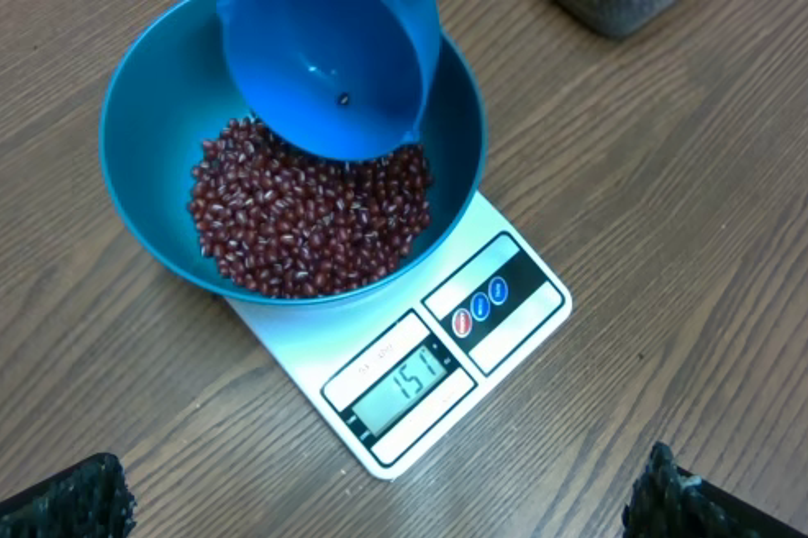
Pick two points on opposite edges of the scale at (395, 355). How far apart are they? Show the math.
Physical size ≈ 15.2 cm
Edges: (304, 395), (511, 225)
Size in the image = √((511 − 304)² + (395 − 225)²) = 268 px
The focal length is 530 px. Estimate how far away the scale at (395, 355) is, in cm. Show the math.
Distance from the camera = focal length × physical size / size in the image = 530 × 15.2 / 268 = 30.1 cm
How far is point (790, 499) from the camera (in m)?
0.298
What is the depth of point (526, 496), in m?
0.289
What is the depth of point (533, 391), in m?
0.306
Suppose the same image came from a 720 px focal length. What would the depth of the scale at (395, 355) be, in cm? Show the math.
Distance from the camera = focal length × physical size / size in the image = 720 × 15.2 / 268 = 40.8 cm
